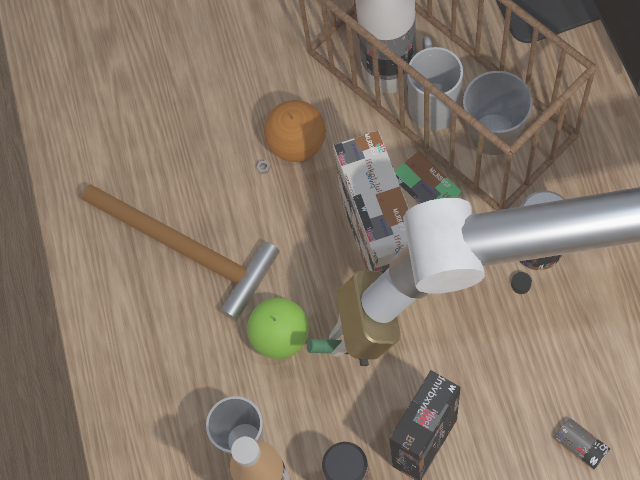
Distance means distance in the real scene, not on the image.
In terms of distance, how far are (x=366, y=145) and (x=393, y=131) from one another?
224 millimetres

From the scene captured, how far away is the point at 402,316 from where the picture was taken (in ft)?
5.48

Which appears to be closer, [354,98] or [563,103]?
[563,103]

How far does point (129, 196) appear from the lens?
176.2cm

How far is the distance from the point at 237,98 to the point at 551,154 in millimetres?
446

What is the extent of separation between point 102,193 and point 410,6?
0.49m

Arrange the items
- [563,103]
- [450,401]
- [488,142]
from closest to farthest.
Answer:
[450,401]
[563,103]
[488,142]

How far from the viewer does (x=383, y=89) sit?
1.78m

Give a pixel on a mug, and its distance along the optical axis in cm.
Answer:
(442, 76), 175.8 cm

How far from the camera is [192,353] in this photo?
5.496 ft

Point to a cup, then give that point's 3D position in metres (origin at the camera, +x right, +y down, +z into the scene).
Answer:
[498,107], at (0.244, -0.181, 1.742)

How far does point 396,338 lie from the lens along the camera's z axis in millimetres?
1449

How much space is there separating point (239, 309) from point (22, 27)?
55.9cm

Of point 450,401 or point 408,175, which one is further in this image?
point 408,175

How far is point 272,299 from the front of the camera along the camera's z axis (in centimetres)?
163.1

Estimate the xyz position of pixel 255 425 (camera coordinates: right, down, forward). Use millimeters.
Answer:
(-82, 236, 1620)

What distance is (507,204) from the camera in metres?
1.70

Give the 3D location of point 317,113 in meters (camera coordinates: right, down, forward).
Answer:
(-0.003, -0.171, 1.717)

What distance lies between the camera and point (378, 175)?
60.40 inches
